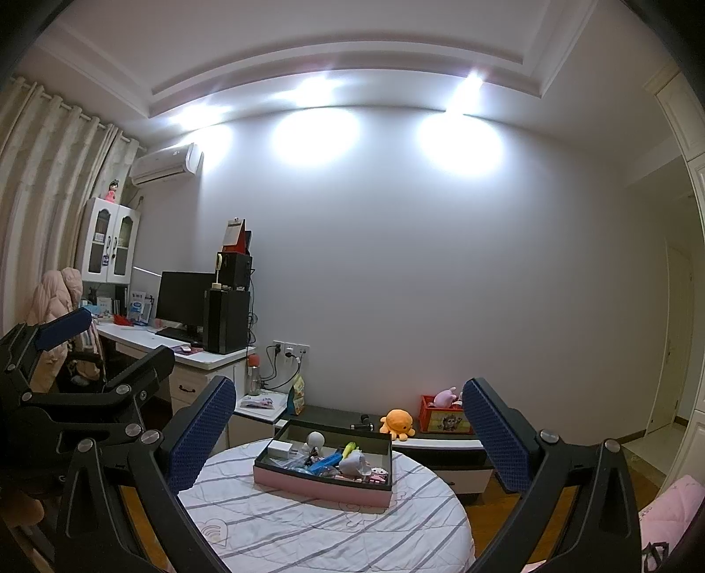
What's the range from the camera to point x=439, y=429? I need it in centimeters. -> around 134.6 cm
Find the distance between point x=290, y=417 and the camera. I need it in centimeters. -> around 143.5 cm
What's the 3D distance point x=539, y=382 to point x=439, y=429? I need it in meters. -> around 0.829 m
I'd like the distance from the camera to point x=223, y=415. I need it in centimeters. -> around 10.7 cm
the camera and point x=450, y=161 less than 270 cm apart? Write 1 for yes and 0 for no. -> 1
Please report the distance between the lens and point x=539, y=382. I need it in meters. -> around 1.463 m
